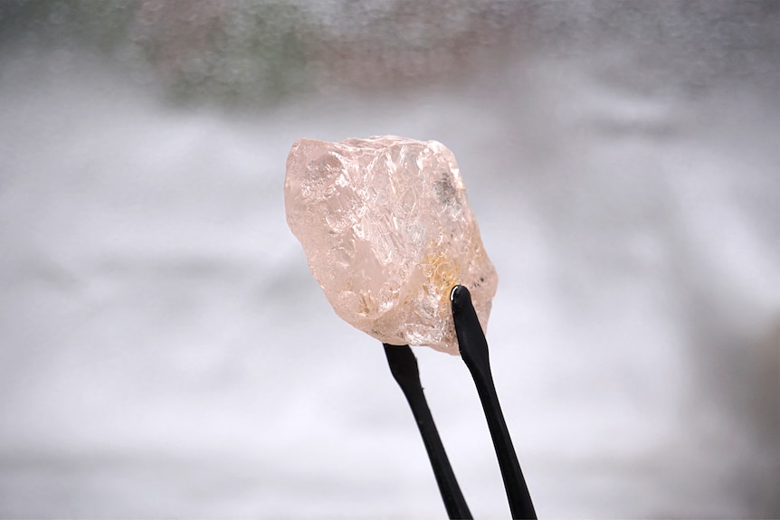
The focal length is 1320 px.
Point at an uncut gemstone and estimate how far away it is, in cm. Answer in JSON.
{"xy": [389, 235], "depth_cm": 15.8}
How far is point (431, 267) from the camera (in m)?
0.160
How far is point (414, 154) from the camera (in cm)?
16.2
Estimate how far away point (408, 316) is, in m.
0.160
